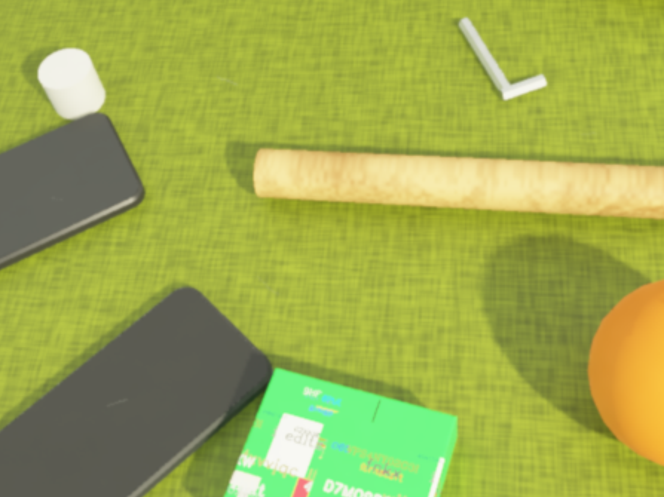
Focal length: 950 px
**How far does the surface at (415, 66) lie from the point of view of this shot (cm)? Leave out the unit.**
54

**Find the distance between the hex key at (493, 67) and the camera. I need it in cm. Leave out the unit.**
52

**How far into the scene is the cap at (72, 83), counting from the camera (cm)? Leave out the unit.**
52

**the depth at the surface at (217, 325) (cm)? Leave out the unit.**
45

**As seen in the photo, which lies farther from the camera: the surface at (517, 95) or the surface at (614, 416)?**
surface at (517, 95)

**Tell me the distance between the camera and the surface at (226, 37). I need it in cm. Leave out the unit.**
57

